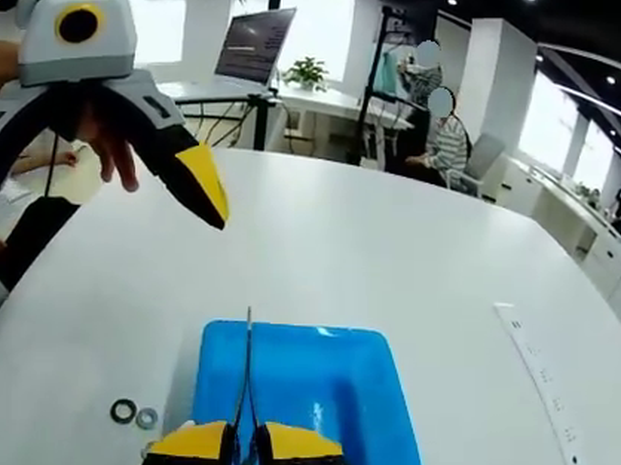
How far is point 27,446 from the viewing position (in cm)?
10.2

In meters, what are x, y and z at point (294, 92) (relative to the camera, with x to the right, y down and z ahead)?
(-0.081, -1.128, 2.363)

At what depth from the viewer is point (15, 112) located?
4.26 inches

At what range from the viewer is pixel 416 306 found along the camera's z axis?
0.330m

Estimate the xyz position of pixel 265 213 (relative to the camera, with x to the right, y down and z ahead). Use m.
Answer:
(-0.062, -0.027, 0.433)

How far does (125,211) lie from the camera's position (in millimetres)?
366

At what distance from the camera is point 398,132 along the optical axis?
7.342 feet

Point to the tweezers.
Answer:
[248,366]

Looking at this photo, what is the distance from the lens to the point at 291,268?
0.337 meters

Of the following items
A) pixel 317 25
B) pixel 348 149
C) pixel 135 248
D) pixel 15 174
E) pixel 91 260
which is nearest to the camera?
pixel 91 260

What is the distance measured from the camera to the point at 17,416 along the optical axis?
0.374 feet

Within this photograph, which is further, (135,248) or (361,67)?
(361,67)

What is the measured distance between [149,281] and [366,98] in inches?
69.69

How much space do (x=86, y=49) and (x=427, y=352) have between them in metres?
0.359

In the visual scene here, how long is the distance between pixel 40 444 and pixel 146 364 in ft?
0.339

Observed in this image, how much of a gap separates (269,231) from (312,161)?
347mm

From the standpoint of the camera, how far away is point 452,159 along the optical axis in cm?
201.6
